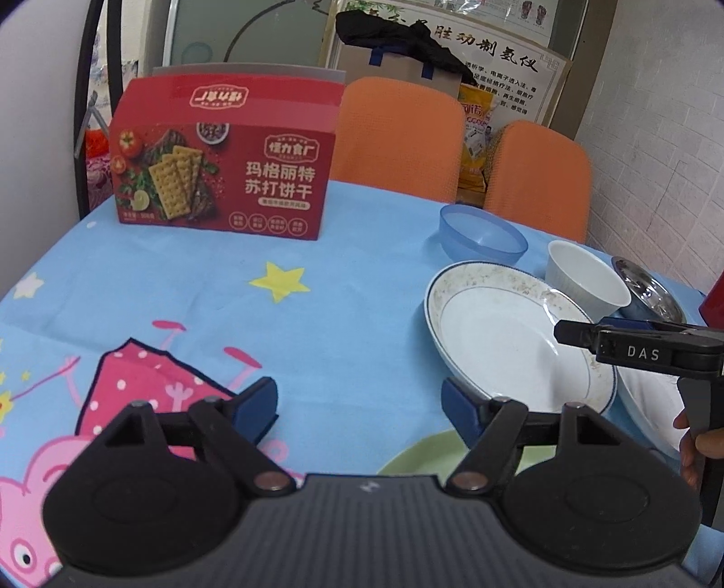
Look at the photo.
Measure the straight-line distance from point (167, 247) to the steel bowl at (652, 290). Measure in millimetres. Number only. 608
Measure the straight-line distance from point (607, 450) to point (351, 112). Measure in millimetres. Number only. 879
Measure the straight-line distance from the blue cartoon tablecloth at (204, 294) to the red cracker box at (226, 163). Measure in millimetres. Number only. 120
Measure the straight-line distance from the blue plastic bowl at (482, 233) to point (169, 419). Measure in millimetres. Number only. 372
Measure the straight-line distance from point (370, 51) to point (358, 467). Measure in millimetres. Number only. 1136
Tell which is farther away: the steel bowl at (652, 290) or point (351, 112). point (351, 112)
